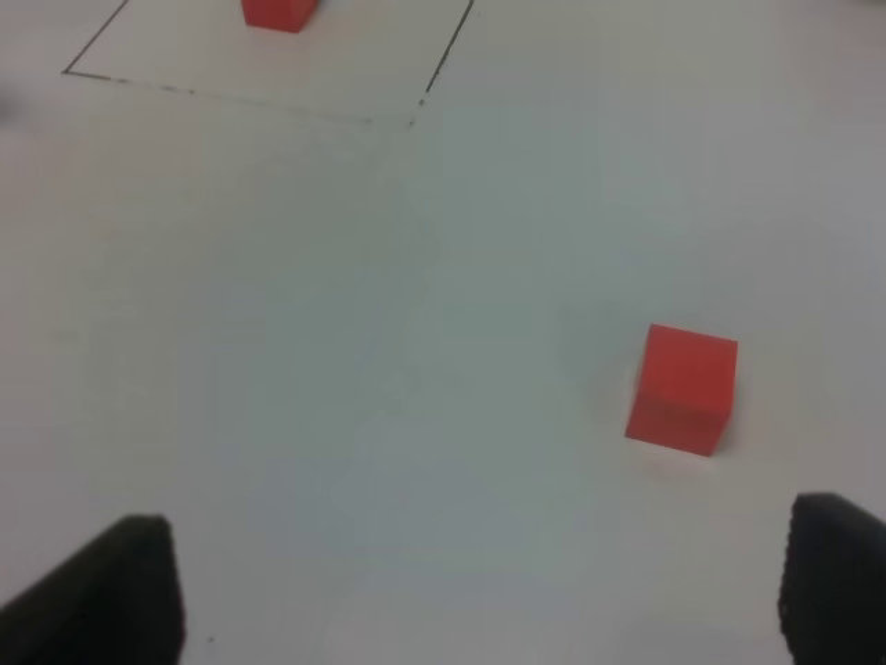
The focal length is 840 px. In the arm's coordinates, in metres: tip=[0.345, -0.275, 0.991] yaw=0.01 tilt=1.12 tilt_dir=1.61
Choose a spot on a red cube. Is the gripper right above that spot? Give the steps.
Red cube: at (681, 412)
Going straight down, the gripper lands: below the picture
Error right in the picture: about 0.099 m
Error up in the picture: about 0.161 m
Picture right, in the arm's axes = (cos(yaw), sin(yaw)) = (cos(0.01), sin(0.01)) = (1.000, 0.010)
Picture up, in the arm's axes = (-sin(yaw), cos(yaw)) = (-0.010, 1.000)
Move = error right * picture right + error up * picture up = 0.099 * (1.000, 0.010) + 0.161 * (-0.010, 1.000) = (0.097, 0.162) m
Goal = tip + move = (0.345, -0.275) + (0.097, 0.162) = (0.442, -0.113) m
Length of the move = sqrt(0.097^2 + 0.162^2) = 0.189 m
Lined up (within 0.02 m)? 0.189 >= 0.02, so no
